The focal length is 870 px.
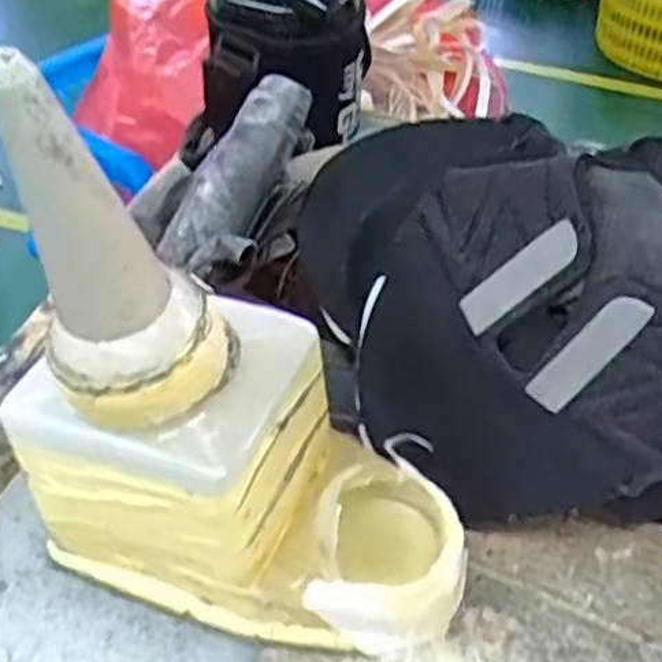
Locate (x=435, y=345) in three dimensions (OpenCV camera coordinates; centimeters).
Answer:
(5.6, 0.8, 46.3)

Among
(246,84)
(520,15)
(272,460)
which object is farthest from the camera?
(520,15)

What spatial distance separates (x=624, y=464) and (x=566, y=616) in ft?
0.276

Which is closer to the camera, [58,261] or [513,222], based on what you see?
[58,261]

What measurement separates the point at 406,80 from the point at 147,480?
676 mm

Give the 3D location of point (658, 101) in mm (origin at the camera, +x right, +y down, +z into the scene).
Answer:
(917, -642, 2391)

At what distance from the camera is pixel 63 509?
0.412 m

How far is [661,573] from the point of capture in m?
0.453

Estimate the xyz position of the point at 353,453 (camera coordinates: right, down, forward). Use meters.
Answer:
(0.012, 0.065, 0.462)

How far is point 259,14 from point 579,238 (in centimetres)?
26.0

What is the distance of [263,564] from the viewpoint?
0.404 meters

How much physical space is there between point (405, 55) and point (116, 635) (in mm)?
702

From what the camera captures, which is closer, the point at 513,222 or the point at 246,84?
the point at 513,222

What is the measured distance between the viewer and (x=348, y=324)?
0.516 m

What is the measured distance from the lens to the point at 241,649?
429mm

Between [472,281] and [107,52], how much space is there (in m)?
0.733

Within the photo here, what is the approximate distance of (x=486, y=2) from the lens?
270.5 centimetres

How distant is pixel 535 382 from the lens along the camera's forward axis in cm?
44.2

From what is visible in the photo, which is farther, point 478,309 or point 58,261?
point 478,309

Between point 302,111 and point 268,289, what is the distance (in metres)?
0.122

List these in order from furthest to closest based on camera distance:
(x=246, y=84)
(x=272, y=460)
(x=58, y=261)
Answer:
1. (x=246, y=84)
2. (x=272, y=460)
3. (x=58, y=261)

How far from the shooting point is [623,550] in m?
0.462

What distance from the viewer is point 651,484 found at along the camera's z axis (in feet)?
1.385
